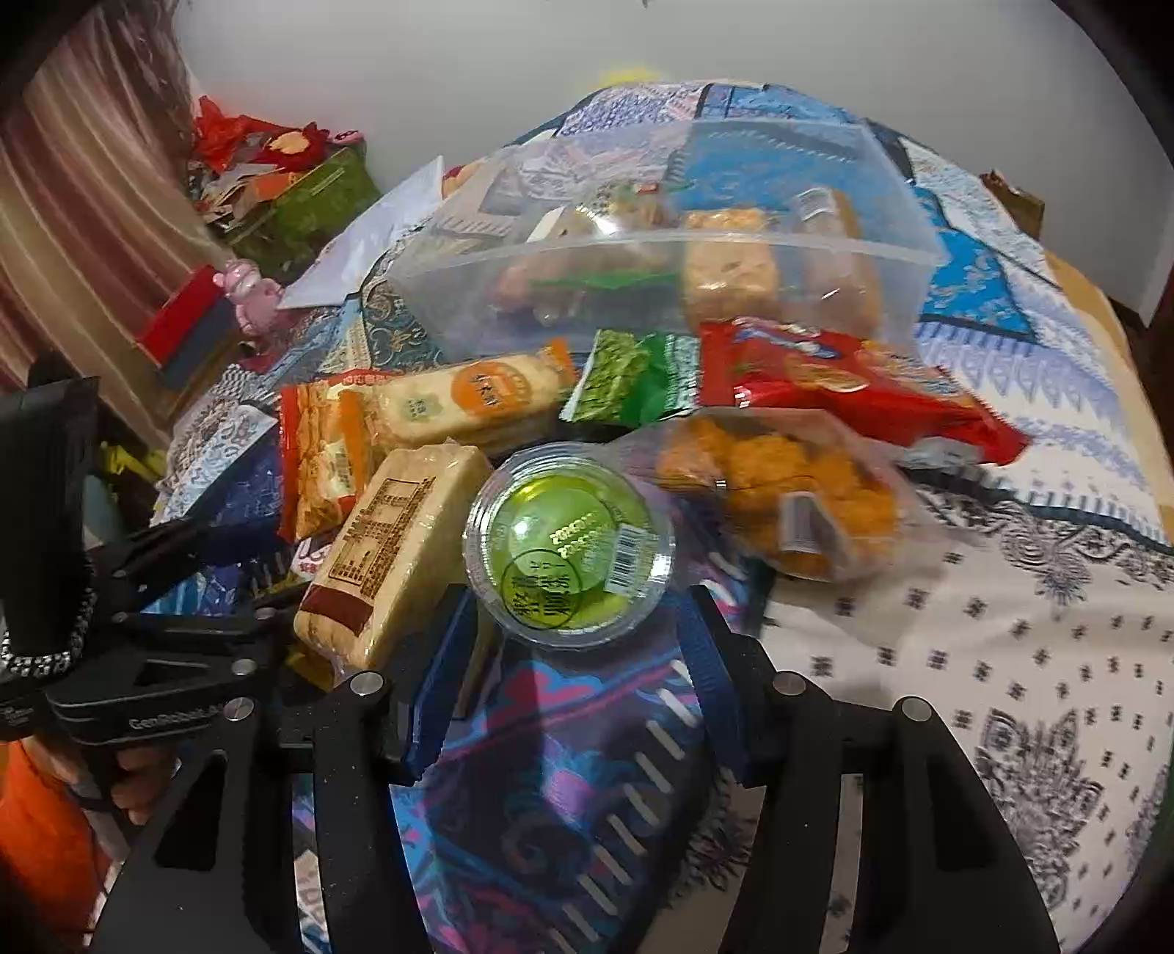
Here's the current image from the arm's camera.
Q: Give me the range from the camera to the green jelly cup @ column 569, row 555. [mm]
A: Roughly 113 millimetres.
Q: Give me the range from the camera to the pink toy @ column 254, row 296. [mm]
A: Roughly 763 millimetres.
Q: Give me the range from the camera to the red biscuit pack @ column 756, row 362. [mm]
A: Roughly 126 millimetres.
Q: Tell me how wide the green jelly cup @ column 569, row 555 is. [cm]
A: Roughly 5.5 centimetres.
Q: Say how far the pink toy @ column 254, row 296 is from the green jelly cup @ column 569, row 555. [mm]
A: Roughly 1059 millimetres.
